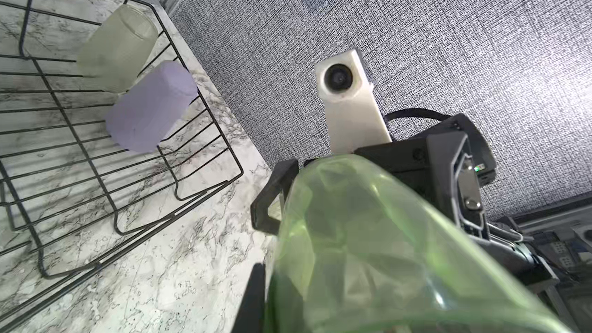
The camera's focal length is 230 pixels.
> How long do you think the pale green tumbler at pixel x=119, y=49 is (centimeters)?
13.7 cm
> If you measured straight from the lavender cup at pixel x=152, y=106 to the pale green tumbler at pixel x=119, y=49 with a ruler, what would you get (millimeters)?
98 mm
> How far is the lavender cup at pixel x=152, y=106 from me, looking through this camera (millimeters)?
324 mm
